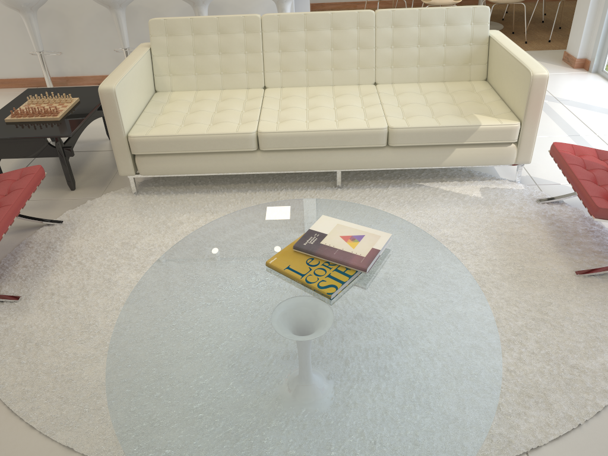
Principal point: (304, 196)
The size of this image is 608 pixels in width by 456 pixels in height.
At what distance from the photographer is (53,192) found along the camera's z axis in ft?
11.4

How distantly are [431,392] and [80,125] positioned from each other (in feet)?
9.06

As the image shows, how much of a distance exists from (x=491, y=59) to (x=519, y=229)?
4.29 ft

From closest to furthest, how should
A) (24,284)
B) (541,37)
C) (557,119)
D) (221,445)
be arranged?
(221,445) < (24,284) < (557,119) < (541,37)

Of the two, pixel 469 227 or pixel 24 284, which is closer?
pixel 24 284

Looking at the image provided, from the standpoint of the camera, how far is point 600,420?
6.25 ft

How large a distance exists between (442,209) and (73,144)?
243 centimetres

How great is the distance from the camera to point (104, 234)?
9.93 ft

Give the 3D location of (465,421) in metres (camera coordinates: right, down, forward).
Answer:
(0.45, 0.63, 1.47)

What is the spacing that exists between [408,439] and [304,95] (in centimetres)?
260

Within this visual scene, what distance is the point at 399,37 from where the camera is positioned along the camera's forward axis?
3.63 m

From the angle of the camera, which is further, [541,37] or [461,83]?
[541,37]

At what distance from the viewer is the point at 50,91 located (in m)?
3.94

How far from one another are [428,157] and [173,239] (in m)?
1.59

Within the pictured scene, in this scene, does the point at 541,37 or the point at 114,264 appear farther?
the point at 541,37

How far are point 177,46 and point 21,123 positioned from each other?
1139 millimetres

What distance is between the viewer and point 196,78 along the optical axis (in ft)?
12.2

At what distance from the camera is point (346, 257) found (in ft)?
6.68

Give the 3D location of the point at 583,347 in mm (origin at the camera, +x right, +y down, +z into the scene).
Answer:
(1166, 625, 2188)

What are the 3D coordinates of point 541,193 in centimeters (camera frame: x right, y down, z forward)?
(146, -2, 323)

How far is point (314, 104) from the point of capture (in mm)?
3460

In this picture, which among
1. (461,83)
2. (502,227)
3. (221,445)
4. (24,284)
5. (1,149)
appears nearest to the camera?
(221,445)

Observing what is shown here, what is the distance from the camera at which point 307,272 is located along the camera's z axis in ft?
6.60
